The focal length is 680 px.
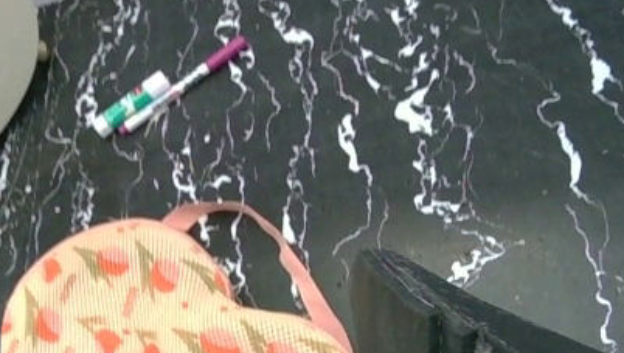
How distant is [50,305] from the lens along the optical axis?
48.7cm

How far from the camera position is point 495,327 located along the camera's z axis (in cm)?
10.2

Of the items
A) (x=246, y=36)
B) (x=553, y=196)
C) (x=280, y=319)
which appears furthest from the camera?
(x=246, y=36)

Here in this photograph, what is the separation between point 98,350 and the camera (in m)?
0.464

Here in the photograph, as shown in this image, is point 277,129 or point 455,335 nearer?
point 455,335

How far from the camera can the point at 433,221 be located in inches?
19.09

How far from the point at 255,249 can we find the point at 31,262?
0.699 feet

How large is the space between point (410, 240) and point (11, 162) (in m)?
0.401

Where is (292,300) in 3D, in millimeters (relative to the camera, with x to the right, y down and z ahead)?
(-15, 89, 484)

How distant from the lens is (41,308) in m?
0.487

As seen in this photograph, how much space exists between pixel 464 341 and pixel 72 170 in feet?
1.854

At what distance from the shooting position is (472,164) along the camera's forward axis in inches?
19.63

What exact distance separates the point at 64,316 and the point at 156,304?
77 millimetres

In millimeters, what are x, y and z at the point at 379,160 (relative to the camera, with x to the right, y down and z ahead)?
(48, -11, 520)

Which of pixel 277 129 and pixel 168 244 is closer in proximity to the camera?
pixel 168 244

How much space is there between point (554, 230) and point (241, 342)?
211 millimetres

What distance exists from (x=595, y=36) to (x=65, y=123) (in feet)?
1.505

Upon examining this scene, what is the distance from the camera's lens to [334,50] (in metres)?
0.585

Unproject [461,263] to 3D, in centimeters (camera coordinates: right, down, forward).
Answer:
(9.5, 5.7, 46.5)

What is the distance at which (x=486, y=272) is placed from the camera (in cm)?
45.8

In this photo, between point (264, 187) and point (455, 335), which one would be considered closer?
point (455, 335)

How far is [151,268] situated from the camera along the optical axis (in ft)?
1.569

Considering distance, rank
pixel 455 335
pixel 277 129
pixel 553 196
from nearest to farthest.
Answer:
pixel 455 335 < pixel 553 196 < pixel 277 129
